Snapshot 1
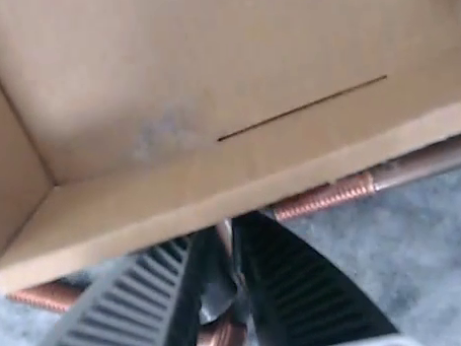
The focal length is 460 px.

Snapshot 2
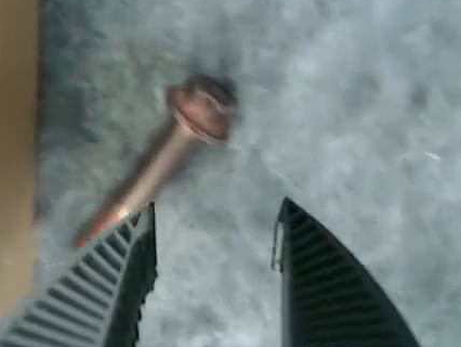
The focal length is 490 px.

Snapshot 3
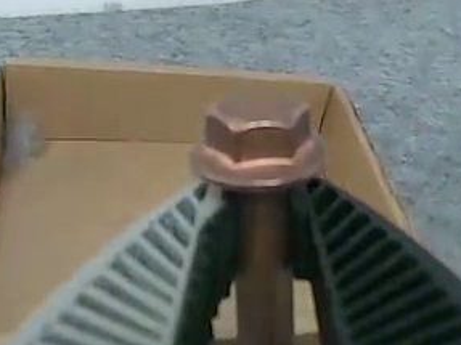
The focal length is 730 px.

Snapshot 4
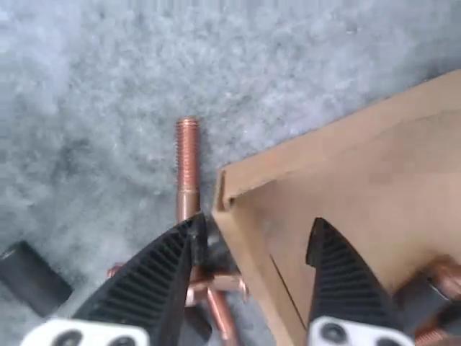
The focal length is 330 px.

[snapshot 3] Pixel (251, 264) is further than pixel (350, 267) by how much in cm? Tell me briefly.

Close to 2.0 centimeters.

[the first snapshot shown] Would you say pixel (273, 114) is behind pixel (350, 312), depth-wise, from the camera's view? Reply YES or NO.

YES

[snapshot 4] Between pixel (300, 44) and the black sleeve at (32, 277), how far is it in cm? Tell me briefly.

Around 16.6 centimeters, point to point.

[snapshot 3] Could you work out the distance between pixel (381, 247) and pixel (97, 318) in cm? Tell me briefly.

About 4.0 centimeters, straight-line.

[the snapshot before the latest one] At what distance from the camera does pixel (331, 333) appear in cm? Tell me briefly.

9.9 centimeters.

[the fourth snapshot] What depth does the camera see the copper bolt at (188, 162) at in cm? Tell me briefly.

The camera is 14.8 centimeters from the copper bolt at (188, 162).

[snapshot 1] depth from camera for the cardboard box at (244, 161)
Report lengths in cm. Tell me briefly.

Looks like 10.8 centimeters.

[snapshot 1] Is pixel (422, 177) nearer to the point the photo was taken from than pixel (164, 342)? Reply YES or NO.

NO

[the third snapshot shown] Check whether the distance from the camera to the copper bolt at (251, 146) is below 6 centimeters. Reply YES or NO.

NO

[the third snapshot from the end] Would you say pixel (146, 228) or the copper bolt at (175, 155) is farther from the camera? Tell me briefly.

The copper bolt at (175, 155) is deeper.

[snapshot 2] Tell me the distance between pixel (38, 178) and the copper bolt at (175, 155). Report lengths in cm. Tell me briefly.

5.0 centimeters

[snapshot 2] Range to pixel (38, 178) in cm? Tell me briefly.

Maybe 16.0 centimeters.

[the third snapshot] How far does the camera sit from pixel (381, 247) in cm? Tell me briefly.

Somewhere near 10.5 centimeters.

